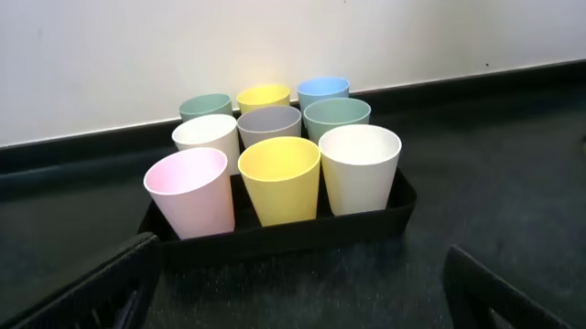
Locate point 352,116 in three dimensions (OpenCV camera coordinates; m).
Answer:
(0.080, -0.059, 0.356)

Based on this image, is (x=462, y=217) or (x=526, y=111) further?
(x=526, y=111)

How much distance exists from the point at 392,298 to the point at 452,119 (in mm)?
345

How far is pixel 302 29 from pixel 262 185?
11.37 inches

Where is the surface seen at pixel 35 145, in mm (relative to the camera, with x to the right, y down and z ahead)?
(-391, -31, 457)

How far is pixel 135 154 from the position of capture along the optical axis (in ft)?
1.57

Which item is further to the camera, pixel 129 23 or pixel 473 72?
pixel 473 72

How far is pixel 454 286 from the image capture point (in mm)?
84

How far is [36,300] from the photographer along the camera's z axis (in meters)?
0.07

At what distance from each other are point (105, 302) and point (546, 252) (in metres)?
0.32

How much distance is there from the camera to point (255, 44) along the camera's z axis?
0.43m

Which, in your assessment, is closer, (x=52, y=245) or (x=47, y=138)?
(x=52, y=245)

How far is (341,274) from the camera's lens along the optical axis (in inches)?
10.08

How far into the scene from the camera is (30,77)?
41.9cm

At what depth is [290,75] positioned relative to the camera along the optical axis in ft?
1.50

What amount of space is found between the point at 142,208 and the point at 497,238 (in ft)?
1.26

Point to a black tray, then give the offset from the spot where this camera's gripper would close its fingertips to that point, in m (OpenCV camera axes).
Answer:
(276, 239), offset (-0.010, 0.031, 0.170)

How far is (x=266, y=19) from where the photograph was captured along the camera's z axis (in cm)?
41.5
